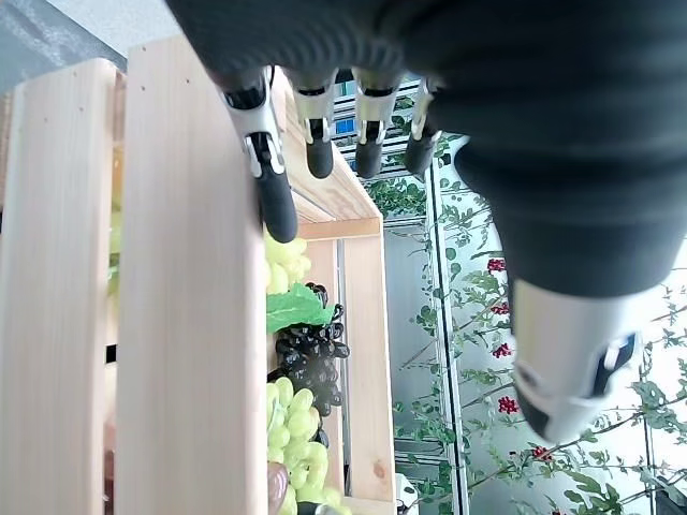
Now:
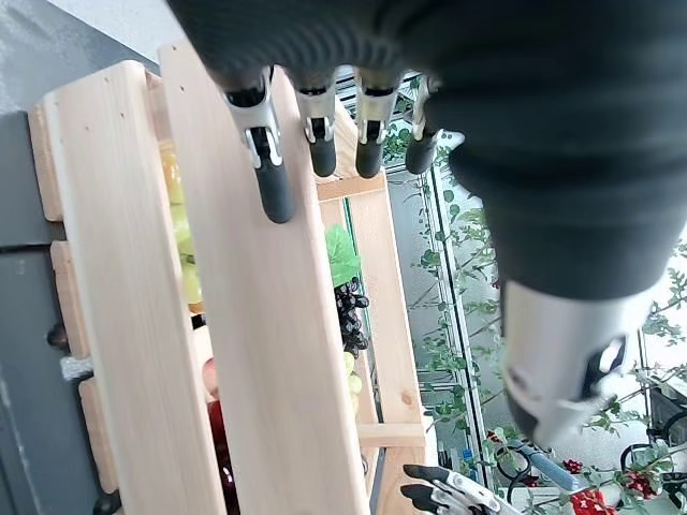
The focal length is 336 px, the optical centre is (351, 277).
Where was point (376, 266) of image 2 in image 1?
[363, 315]
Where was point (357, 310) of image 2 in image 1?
[336, 360]
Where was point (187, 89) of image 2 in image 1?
[147, 89]
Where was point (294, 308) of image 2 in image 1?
[213, 341]
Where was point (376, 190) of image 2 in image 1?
[371, 235]
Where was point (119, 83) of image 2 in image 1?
[86, 78]
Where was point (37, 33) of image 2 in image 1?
[31, 30]
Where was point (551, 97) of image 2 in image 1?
on the gripper
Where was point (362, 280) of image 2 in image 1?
[346, 329]
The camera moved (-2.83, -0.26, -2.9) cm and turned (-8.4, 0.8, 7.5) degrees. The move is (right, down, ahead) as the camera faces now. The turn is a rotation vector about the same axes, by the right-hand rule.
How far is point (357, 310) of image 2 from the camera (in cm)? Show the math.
Match in image 1: (336, 360)
Lens distortion: small
Without the rotation = (336, 360) rotated by (8.4, -0.8, -7.5) degrees = (339, 311)
Disparity in x = 339 - 357 = -18 px
Pixels from centre = 339 - 351 = -12 px
Depth = (focal length · move right - pixels from centre · move ahead) / disparity = (336 · (-2.83) - (-12) · (-2.9)) / (-18) = (-950.88 - 34.8) / (-18) = -985.68 / (-18) = 54.8 cm
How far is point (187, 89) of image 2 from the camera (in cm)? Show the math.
Match in image 1: (147, 89)
Lens distortion: small
Without the rotation = (147, 89) rotated by (8.4, -0.8, -7.5) degrees = (92, 49)
Disparity in x = 92 - 187 = -95 px
Pixels from centre = 92 - 351 = -259 px
Depth = (focal length · move right - pixels from centre · move ahead) / disparity = (336 · (-2.83) - (-259) · (-2.9)) / (-95) = (-950.88 - 751.1) / (-95) = -1701.98 / (-95) = 17.9 cm
